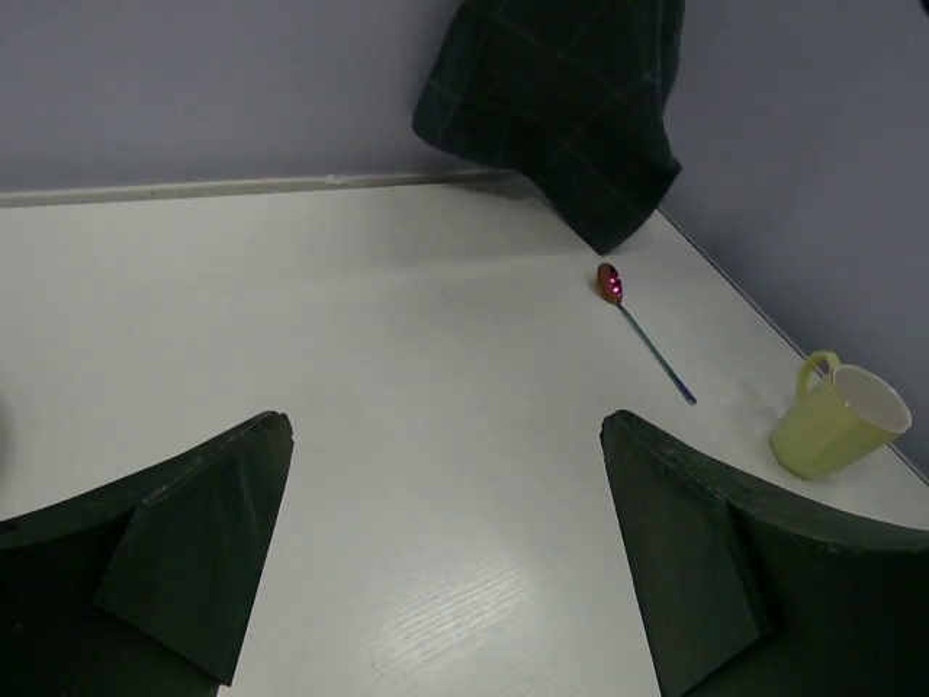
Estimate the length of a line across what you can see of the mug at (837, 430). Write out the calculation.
Real span ≈ 12.0 cm
Edges: (814, 476), (868, 372)
Span in the image = √((868 − 814)² + (476 − 372)²) = 117 px
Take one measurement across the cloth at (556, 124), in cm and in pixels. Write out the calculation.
Real span ≈ 30.5 cm
Edges: (414, 120), (662, 127)
Span in the image = √((662 − 414)² + (127 − 120)²) = 248 px
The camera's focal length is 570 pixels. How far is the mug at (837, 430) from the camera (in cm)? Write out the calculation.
Distance from the camera = focal length × real span / span in the image = 570 × 12.0 / 117 = 58.5 cm
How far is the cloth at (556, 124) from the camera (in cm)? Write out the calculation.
Distance from the camera = focal length × real span / span in the image = 570 × 30.5 / 248 = 70.1 cm
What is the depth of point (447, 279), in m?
0.640
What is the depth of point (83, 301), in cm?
48.6
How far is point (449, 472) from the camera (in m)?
0.479
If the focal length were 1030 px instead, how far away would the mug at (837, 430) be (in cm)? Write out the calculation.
Distance from the camera = focal length × real span / span in the image = 1030 × 12.0 / 117 = 105.6 cm
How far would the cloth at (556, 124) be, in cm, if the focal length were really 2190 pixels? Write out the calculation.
Distance from the camera = focal length × real span / span in the image = 2190 × 30.5 / 248 = 269.3 cm
